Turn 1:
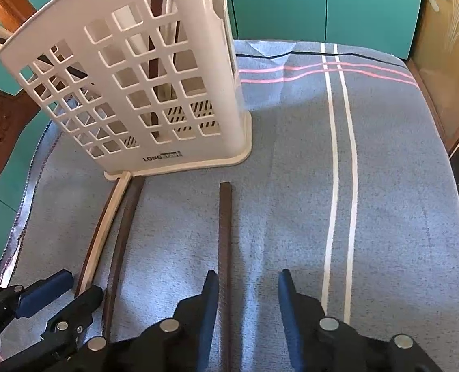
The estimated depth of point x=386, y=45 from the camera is eight hundred seventy-five millimetres.
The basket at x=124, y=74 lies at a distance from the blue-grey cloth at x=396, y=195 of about one hundred eighty-six millimetres.
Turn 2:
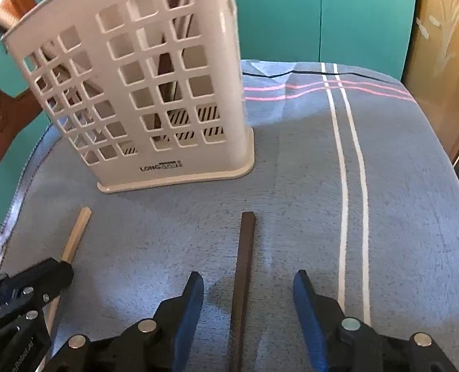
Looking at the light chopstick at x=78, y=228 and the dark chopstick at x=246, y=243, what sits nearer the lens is the dark chopstick.
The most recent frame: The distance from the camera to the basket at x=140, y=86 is one hundred thirty millimetres.
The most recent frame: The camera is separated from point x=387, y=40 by eight hundred twenty millimetres.
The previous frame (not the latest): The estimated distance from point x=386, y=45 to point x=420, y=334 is one thousand two hundred sixty-five millimetres.
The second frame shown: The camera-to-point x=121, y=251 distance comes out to one hundred fifty-one millimetres.
